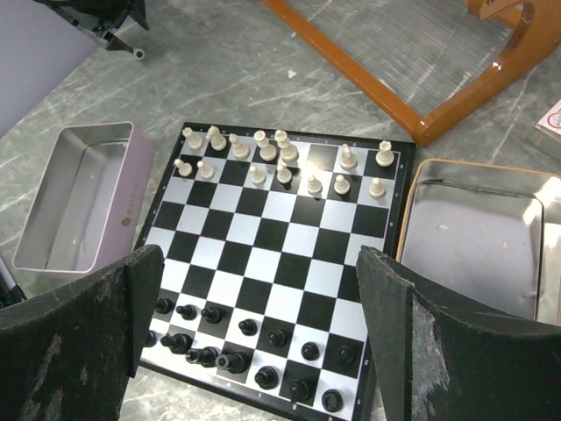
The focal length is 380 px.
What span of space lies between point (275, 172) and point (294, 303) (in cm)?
14.5

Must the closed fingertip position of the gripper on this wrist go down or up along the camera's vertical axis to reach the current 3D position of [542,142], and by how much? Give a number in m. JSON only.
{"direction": "up", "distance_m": 0.083}

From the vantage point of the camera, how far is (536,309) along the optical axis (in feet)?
1.054

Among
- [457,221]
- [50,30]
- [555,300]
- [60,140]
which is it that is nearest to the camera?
[555,300]

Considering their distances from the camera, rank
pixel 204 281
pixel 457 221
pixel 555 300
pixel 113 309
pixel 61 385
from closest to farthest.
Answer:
pixel 61 385 < pixel 113 309 < pixel 555 300 < pixel 457 221 < pixel 204 281

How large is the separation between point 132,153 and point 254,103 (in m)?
0.163

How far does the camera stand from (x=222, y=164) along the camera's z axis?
1.456 ft

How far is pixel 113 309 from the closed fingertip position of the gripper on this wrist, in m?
0.060

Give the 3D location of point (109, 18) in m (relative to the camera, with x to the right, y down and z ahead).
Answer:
(-0.227, -0.253, 0.493)

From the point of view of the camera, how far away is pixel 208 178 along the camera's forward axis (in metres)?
0.440

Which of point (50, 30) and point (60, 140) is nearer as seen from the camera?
point (60, 140)

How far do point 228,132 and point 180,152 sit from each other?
0.216ft

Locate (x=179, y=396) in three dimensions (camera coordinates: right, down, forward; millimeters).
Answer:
(-99, 182, 369)

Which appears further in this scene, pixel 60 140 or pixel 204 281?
pixel 60 140

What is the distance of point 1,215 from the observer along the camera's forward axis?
52.4 centimetres

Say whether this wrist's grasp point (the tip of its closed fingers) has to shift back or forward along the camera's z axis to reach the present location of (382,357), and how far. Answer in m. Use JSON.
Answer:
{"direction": "back", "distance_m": 0.035}

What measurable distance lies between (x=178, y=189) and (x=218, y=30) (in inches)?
10.61

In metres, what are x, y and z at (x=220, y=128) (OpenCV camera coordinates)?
(-0.074, -0.100, 0.465)

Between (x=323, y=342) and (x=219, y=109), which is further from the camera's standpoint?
(x=219, y=109)

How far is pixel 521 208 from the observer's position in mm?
354

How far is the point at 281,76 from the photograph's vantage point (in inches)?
19.45

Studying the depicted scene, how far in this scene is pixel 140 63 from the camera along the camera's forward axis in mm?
574

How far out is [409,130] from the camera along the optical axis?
395 mm

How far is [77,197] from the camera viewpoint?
0.497m

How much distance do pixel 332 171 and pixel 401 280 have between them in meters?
0.311

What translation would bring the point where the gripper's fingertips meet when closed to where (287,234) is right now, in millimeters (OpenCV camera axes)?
(15, 7, 240)

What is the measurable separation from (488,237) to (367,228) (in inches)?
4.30
